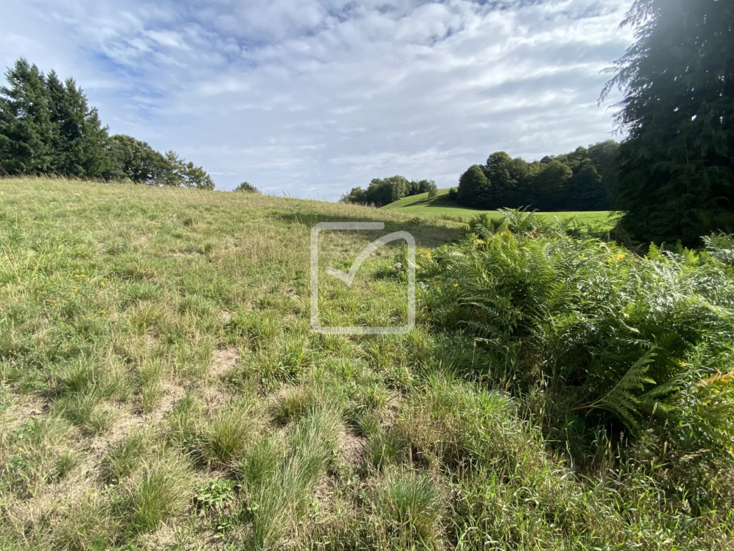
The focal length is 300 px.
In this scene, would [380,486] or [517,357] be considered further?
[517,357]

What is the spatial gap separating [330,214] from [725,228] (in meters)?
10.1

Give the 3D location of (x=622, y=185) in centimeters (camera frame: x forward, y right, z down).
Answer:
(867, 740, -260)

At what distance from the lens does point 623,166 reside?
28.6ft

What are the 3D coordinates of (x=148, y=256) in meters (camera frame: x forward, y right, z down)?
(4.57, -3.41, -0.30)

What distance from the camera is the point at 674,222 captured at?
7.51m

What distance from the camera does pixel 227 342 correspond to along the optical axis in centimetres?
271

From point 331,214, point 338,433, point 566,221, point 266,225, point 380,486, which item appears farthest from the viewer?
point 331,214

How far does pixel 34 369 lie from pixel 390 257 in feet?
16.5

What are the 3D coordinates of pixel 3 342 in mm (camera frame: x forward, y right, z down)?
(2195, -2747, 507)

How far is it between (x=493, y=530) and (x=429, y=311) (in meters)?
2.40

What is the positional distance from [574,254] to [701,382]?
1571 millimetres

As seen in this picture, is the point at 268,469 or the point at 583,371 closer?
the point at 268,469

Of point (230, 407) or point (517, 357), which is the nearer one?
point (230, 407)

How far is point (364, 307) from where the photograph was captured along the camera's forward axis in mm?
3625

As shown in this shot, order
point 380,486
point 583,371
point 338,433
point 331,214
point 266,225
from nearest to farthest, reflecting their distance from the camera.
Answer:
point 380,486 < point 338,433 < point 583,371 < point 266,225 < point 331,214

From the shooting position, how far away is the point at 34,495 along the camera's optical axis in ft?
4.25

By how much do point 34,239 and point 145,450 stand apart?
4969mm

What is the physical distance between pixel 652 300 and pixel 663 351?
1.28 ft

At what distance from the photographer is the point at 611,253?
3.56m

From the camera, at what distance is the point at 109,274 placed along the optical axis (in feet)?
12.3

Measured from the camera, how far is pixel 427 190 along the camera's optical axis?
2336 inches

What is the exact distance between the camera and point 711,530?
1.25 meters
